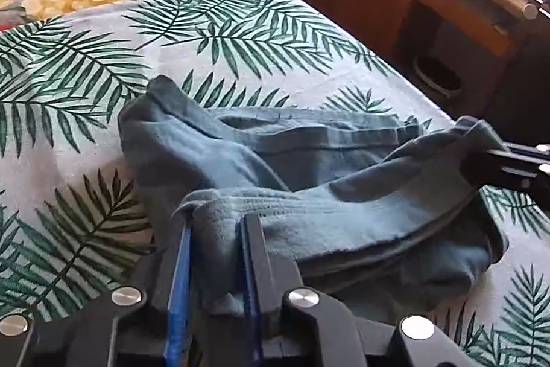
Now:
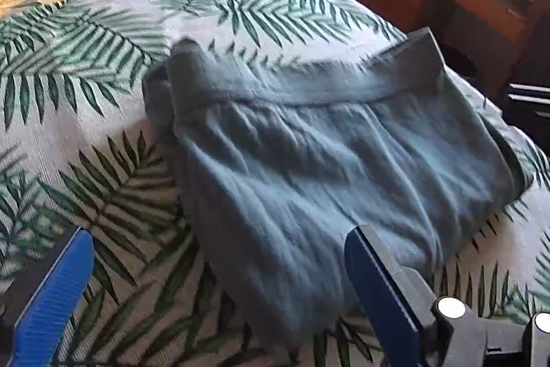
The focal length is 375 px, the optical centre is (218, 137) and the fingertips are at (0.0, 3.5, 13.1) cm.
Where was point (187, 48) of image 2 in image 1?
[163, 86]
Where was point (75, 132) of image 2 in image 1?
[51, 167]
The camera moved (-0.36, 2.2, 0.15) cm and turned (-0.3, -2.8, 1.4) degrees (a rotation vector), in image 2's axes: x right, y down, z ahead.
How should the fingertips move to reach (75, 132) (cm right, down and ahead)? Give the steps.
Same point in image 1: (51, 167)
Lens distortion: too large to triangulate
Depth ≈ 20.3 cm
Right of the camera ≈ -8.2 cm
Down from the camera ≈ -0.3 cm
From the fingertips = (right, down, depth) − fingertips = (-8.2, -0.3, 20.3) − (0.0, 3.5, 13.1) = (-8.2, -3.8, 7.2) cm
Between the fingers? no
